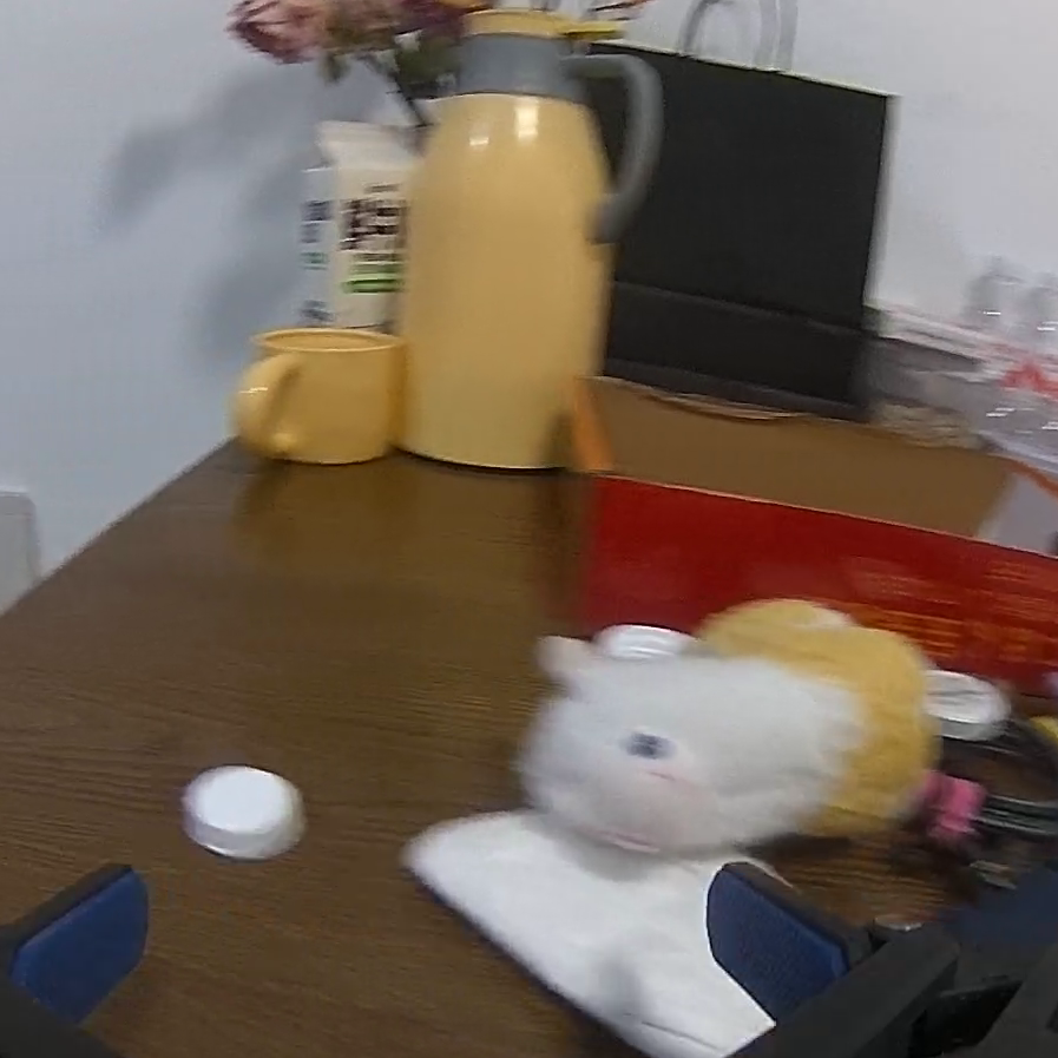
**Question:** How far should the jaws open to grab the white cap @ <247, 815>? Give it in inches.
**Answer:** 1.3in.

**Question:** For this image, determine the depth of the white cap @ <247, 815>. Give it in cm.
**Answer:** 23.5cm.

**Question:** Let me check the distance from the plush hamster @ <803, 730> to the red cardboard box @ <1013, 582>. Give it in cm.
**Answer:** 20.1cm.

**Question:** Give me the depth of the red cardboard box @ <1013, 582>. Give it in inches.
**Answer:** 12.7in.

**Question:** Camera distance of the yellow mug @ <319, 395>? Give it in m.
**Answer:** 0.537m.

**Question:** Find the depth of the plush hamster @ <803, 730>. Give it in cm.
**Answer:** 21.0cm.

